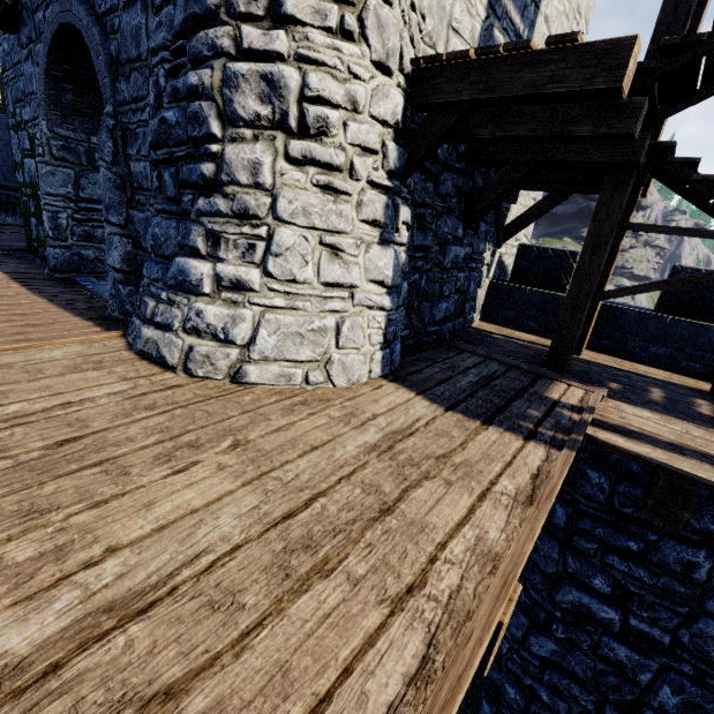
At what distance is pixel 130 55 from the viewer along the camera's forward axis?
4.61 m

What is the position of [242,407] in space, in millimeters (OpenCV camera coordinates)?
(-1091, 484, 3520)

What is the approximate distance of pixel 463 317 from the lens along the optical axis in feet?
25.8

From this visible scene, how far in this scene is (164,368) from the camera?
4082 mm

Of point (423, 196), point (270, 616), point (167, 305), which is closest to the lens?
point (270, 616)

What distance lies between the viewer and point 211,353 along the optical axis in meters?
3.83

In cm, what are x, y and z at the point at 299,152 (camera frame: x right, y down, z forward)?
(-54, -192, 345)

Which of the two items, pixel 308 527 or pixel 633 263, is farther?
pixel 633 263

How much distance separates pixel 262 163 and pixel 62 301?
16.9 ft

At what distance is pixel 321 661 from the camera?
1.60 m

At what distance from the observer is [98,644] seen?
154 centimetres

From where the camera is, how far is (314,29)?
318cm

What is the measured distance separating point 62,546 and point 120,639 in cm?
68

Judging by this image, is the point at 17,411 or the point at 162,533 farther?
the point at 17,411

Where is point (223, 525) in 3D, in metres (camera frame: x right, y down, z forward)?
(-0.80, 1.00, 2.20)

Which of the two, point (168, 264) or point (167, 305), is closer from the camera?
point (167, 305)

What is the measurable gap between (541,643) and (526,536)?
355cm

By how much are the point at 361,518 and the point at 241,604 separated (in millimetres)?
870

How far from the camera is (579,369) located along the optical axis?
659cm

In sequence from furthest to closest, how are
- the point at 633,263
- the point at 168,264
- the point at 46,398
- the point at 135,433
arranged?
the point at 633,263 → the point at 168,264 → the point at 46,398 → the point at 135,433

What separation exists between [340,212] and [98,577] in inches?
134

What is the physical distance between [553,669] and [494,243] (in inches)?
307

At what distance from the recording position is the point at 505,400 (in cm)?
458
